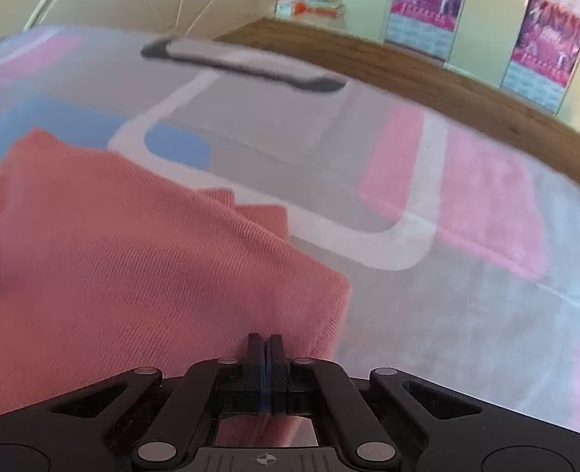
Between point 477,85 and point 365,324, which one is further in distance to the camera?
point 477,85

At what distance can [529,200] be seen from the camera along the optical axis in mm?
264

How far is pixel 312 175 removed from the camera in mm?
245

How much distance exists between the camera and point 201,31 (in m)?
1.27

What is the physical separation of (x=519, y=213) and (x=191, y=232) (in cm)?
24.0

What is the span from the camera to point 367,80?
4.053 ft

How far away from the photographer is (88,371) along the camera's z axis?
12.4cm

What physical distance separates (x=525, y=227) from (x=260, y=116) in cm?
22.6

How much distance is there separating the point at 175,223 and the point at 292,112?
0.549 feet

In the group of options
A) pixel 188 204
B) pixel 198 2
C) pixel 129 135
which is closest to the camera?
pixel 188 204

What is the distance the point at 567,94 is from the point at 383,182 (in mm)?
2209

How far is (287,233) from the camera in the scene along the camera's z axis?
8.08 inches

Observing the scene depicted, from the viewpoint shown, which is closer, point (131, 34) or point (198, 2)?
point (131, 34)

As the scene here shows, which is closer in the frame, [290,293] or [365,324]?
[290,293]

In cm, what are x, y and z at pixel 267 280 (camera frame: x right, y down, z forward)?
(-0.9, 1.7, 14.1)

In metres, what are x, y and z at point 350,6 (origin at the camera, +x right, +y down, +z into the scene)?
(0.368, -1.339, 1.853)

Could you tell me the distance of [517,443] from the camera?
2.04 inches

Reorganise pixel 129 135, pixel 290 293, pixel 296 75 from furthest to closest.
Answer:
pixel 296 75
pixel 129 135
pixel 290 293

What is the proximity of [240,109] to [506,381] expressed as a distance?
0.27 m

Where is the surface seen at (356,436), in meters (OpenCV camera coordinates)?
(0.012, 0.036, 0.059)

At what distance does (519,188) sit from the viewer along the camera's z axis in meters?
0.27

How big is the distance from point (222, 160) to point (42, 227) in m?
0.13

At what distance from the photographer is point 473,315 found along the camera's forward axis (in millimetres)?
183
